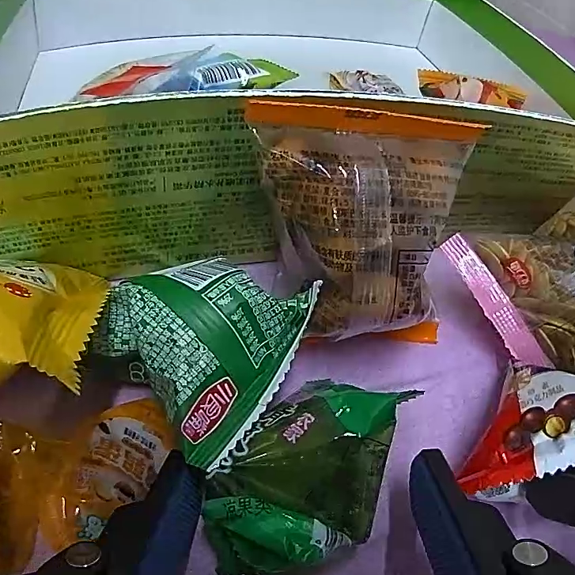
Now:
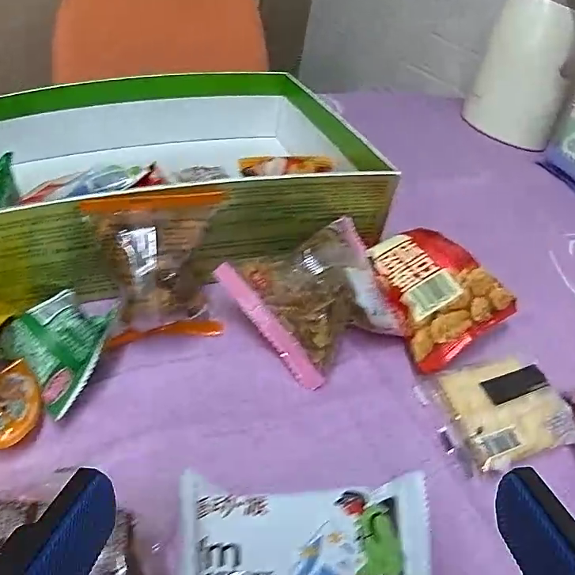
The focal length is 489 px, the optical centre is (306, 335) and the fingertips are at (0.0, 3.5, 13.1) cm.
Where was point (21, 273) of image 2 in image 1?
[110, 214]
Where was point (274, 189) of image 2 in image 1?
[531, 132]
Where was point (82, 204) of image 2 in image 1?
[252, 106]
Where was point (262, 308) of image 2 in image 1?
[512, 312]
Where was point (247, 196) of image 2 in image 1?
[499, 136]
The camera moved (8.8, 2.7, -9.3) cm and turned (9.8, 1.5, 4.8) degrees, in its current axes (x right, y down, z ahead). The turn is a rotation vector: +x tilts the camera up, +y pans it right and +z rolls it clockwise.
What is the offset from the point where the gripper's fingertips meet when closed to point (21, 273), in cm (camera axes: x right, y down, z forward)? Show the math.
Same point in image 1: (110, 214)
Lens distortion: too large to triangulate
Depth by eye ≈ 22.7 cm
Right of the camera ≈ -15.2 cm
Down from the camera ≈ -3.3 cm
From the fingertips = (right, down, depth) − fingertips = (-15.2, -3.3, 22.7) − (0.0, 3.5, 13.1) = (-15.2, -6.8, 9.6) cm
Between the fingers? no
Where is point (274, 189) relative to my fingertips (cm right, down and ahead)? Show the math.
Same point in image 1: (531, 132)
Lens distortion: too large to triangulate
Depth by eye ≈ 25.4 cm
Right of the camera ≈ -1.7 cm
Down from the camera ≈ -7.8 cm
From the fingertips = (right, down, depth) − fingertips = (-1.7, -7.8, 25.4) − (0.0, 3.5, 13.1) = (-1.7, -11.3, 12.3) cm
Between the fingers? no
